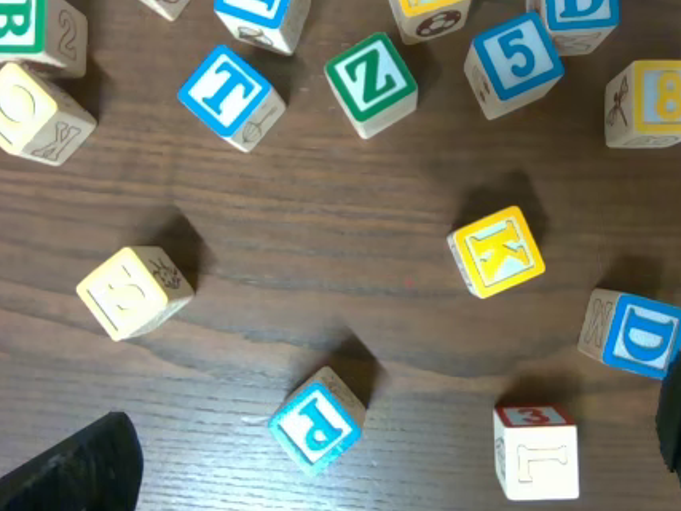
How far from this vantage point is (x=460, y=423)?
240mm

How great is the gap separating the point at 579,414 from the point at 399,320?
0.096 metres

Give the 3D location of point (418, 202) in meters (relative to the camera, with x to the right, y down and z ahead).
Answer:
(0.037, -0.025, 0.243)

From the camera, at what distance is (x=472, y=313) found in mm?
240

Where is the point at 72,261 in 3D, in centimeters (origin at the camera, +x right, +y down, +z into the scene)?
(-12.8, 0.3, 26.1)

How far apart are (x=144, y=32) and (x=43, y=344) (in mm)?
158

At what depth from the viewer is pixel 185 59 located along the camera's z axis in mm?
255

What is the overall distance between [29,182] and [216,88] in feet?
0.369

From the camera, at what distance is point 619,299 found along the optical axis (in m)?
0.203

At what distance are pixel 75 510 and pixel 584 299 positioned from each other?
8.57 inches

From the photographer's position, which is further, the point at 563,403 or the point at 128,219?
the point at 128,219

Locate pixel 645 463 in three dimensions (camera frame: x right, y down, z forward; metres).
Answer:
(0.143, 0.098, 0.230)

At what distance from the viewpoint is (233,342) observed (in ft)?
0.828

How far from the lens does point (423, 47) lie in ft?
0.796

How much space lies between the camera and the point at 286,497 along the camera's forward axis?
249 millimetres

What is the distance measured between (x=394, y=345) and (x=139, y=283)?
0.379 ft

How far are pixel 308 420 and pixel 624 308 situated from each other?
138 mm

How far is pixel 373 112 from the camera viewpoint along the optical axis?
0.215 meters

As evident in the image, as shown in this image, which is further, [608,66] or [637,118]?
[608,66]

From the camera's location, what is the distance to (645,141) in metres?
0.218
